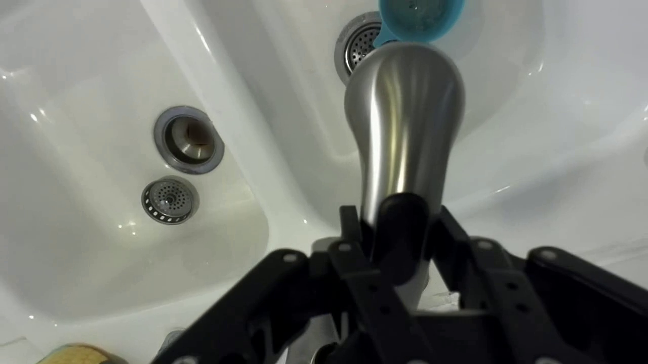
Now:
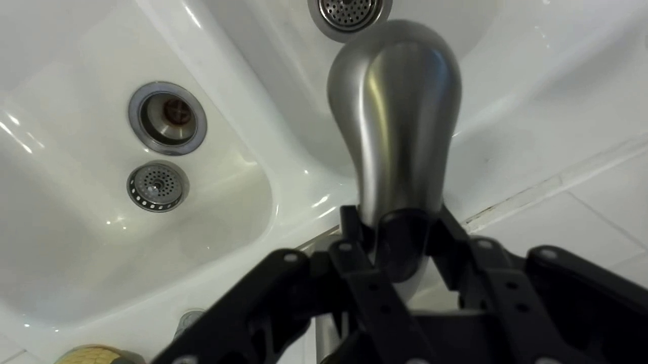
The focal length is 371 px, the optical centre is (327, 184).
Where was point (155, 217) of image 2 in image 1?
[163, 228]
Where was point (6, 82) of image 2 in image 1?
[50, 87]
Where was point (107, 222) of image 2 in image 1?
[119, 226]
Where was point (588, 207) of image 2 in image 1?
hidden
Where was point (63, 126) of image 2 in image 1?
[93, 132]
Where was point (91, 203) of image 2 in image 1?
[108, 205]
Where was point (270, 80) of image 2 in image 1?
[284, 128]
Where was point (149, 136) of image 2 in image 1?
[170, 152]
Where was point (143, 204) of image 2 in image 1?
[153, 214]
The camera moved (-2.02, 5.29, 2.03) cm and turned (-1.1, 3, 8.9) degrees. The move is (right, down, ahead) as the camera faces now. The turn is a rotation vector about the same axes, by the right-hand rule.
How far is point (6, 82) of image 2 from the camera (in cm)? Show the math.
Same point in image 1: (50, 87)
Lens distortion: small
With the camera's turn undone = (50, 87) rotated by (1.1, -3, -8.9) degrees = (4, 123)
Shift in y = 123 - 82 = 41 px
Pixels from centre = 123 - 184 = -61 px
Depth = (focal length * move down - pixels from centre * move ahead) / shift = (371 * 5.29 - (-61) * 2.03) / 41 = (1962.59 - (-123.83)) / 41 = 2086.42 / 41 = 50.9 cm
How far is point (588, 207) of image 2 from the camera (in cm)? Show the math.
Same point in image 1: hidden, so can't triangulate
Estimated depth: about 36.4 cm
